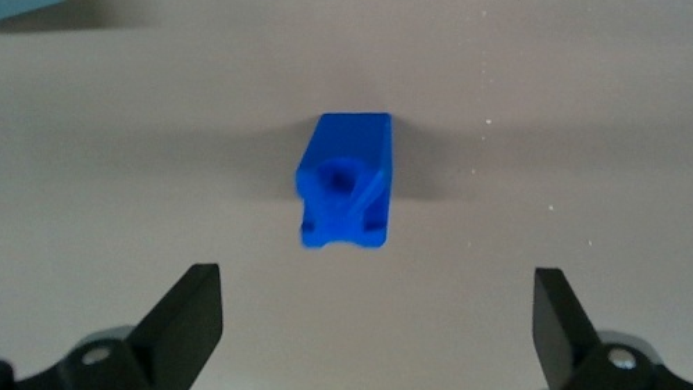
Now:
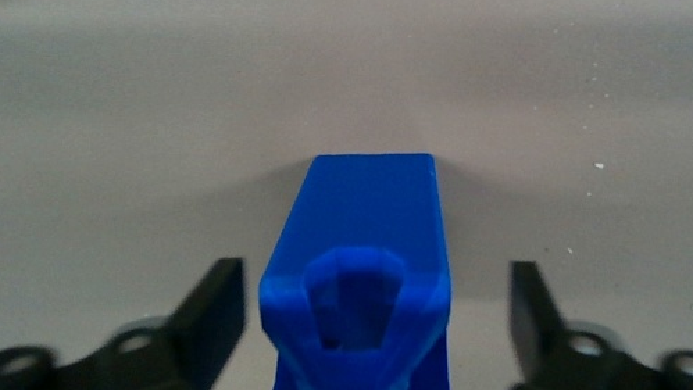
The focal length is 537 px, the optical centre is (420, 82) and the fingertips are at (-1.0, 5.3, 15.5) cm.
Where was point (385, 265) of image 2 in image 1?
[355, 166]
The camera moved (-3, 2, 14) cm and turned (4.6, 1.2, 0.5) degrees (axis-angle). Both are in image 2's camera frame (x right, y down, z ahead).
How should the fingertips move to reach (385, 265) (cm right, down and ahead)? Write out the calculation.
In image 1: (355, 166)
Lens distortion: small
Corrected for the turn = (355, 166) rotated by (-4.6, -1.2, -0.5) degrees = (343, 212)
Parallax in y = 212 - 265 = -53 px
Pixels from centre = 212 - 82 = 130 px
Depth = (focal length * move down - pixels from centre * move ahead) / parallax = (537 * 2 - 130 * 14) / (-53) = (1074 - 1820) / (-53) = -746 / (-53) = 14.1 cm
Right of the camera = (x - centre x) * depth / focal length = (385 - 420) * 14.1 / 537 = -0.9 cm
Down from the camera = (y - centre y) * depth / focal length = (265 - 82) * 14.1 / 537 = 4.8 cm
From the fingertips = (right, down, depth) - fingertips = (-0.9, 4.8, 14.1) - (-1.0, 5.3, 15.5) = (0.1, -0.5, -1.4) cm
Between the fingers? yes
